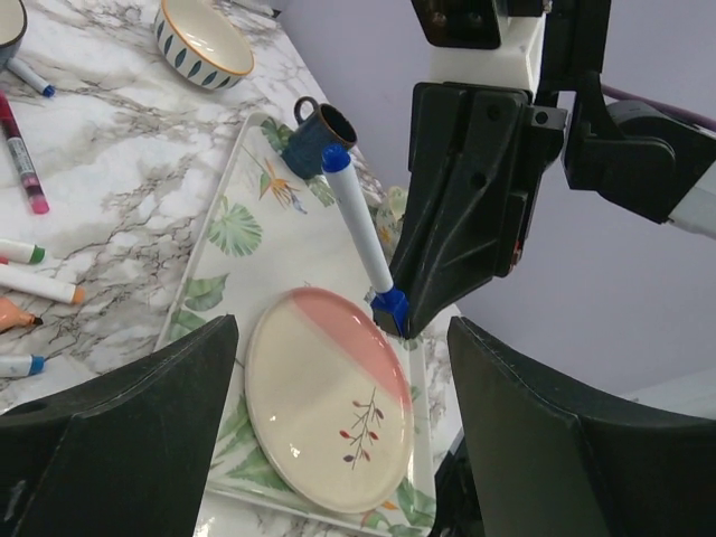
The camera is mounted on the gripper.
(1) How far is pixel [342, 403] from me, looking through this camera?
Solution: Around 41.3 centimeters
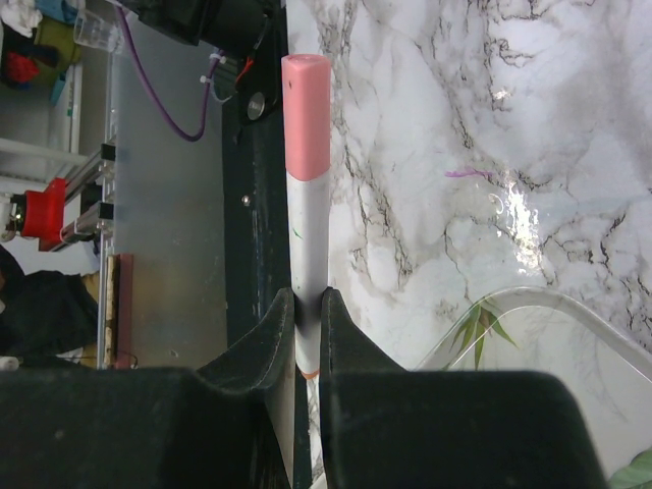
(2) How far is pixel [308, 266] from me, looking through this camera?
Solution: Around 12.8 centimeters
